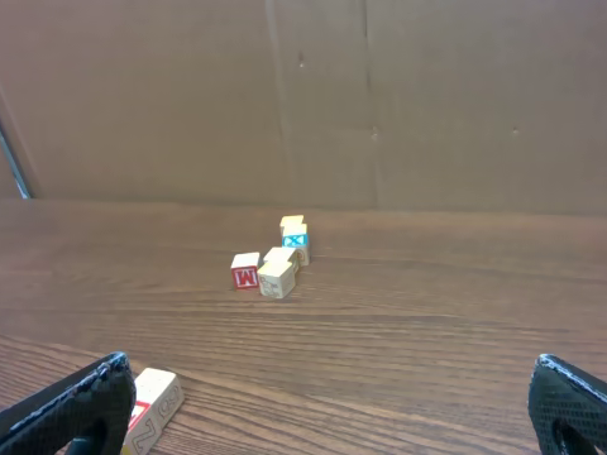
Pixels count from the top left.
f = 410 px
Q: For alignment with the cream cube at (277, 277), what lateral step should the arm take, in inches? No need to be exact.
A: left by 2 in
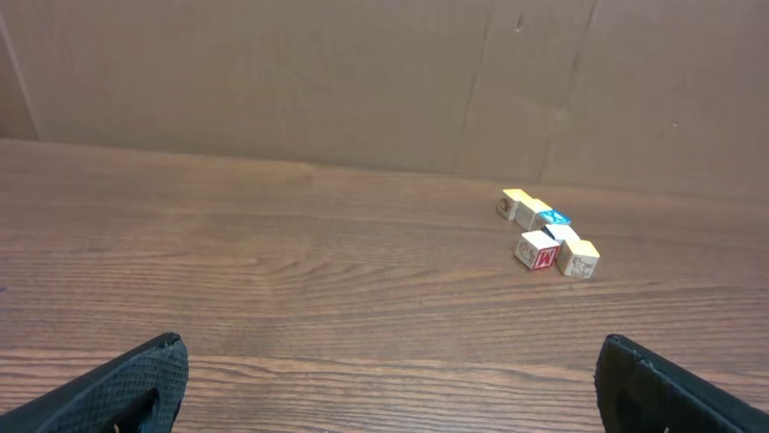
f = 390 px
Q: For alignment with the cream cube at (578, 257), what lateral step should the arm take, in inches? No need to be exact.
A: right by 8 in
